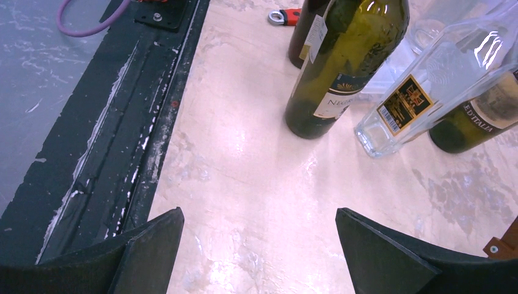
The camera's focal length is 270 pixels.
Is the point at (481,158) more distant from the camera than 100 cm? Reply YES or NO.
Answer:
NO
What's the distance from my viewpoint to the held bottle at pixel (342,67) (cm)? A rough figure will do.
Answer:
about 27 cm
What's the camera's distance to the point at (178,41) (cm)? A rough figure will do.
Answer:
about 43 cm
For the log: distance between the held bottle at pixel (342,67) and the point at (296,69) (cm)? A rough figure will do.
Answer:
about 20 cm
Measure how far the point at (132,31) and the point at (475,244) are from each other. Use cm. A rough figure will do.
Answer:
about 60 cm
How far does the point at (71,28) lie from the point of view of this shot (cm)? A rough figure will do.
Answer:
about 40 cm
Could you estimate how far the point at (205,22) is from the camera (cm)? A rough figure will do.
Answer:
about 47 cm
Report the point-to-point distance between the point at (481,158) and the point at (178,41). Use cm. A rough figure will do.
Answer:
about 55 cm
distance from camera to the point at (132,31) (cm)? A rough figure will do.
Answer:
about 42 cm
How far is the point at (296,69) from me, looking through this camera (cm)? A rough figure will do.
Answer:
about 46 cm
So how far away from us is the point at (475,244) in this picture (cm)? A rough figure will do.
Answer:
about 37 cm
